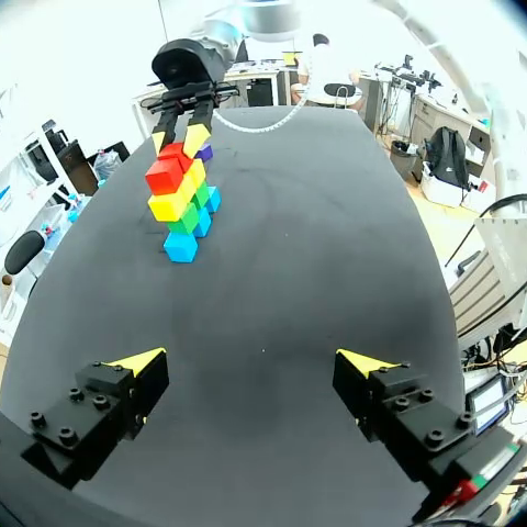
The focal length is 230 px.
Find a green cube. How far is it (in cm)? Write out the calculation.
Position in the image: (187, 224)
Endpoints: (174, 232), (196, 212)
Size in pixels = √((196 − 174)² + (232 − 212)²) = 30 px
Real size ≈ 3.7 cm
Depth = focal length × real size / size in pixels = 230 × 3.7 / 30 = 28.4 cm
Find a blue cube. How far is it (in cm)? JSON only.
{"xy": [179, 246], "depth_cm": 27.0}
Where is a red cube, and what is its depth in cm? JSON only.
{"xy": [165, 176], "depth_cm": 21.8}
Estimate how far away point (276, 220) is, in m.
0.320
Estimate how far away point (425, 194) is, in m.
1.416
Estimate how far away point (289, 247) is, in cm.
28.9
